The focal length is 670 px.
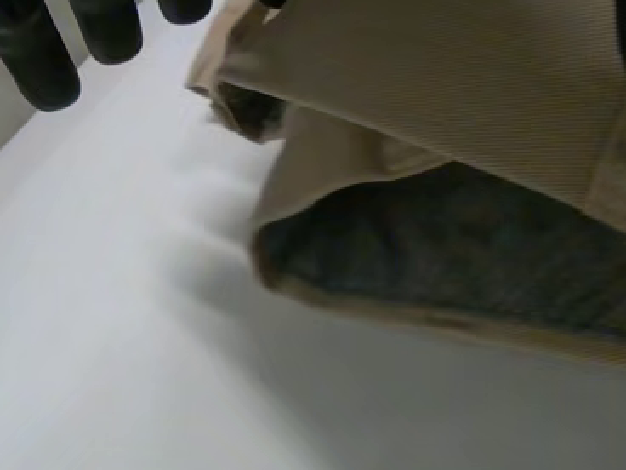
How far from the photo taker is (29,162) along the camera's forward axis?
1.563ft

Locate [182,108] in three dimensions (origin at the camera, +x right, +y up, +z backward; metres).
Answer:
(-0.066, 0.064, -0.340)

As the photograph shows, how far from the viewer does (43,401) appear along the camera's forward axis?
0.764 ft

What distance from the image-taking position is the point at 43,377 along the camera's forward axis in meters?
0.24

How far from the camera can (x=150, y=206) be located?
0.29m

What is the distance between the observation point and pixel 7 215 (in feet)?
1.26

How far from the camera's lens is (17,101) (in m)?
0.58

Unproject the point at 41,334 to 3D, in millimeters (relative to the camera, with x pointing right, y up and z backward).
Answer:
(-109, -40, -266)

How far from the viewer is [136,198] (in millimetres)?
299

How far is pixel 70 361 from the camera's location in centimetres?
24.0

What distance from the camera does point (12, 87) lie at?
0.58m
